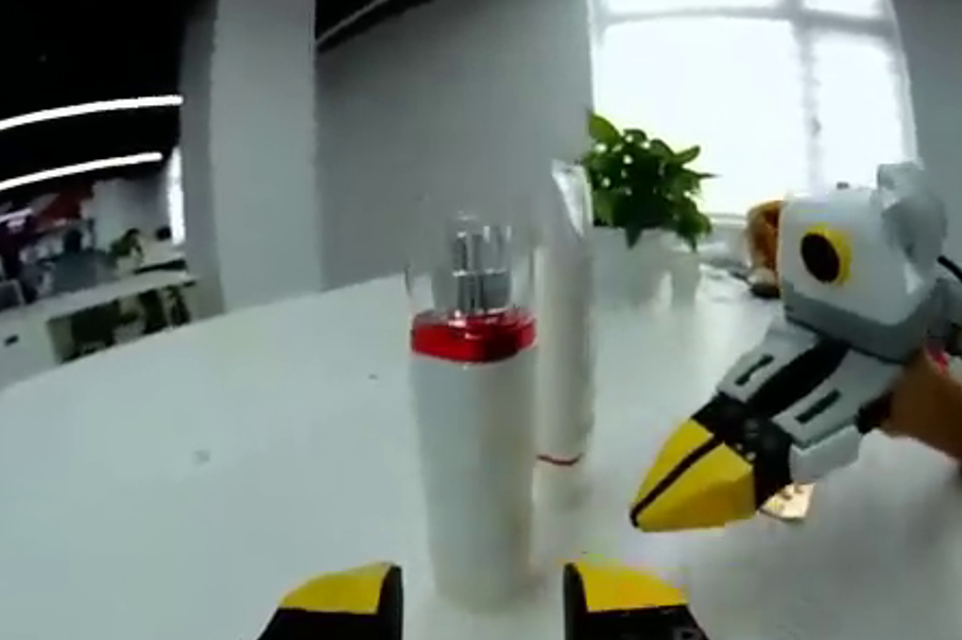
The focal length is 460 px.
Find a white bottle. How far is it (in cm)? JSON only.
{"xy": [475, 320], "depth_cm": 15.0}
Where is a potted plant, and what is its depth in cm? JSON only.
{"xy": [648, 184], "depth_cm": 80.8}
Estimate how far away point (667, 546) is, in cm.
21.7
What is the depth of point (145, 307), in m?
2.79
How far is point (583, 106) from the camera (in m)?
2.18
